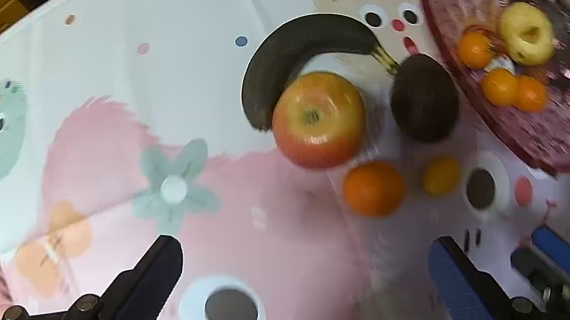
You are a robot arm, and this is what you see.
Before I do anything, I need to know how wide the red apple @ [319, 118] is. Reply in plain English.
Around 2.4 in across.
For my depth test, please say which of the red apple @ [319, 118] and the small yellow-orange citrus @ [440, 174] is the farther object. Reply in plain English.
The small yellow-orange citrus is the more distant one.
Kindly provide the distance between the avocado @ [425, 99] and the dark banana @ [294, 47]. Reply in plain English.
The distance is about 4.2 in.
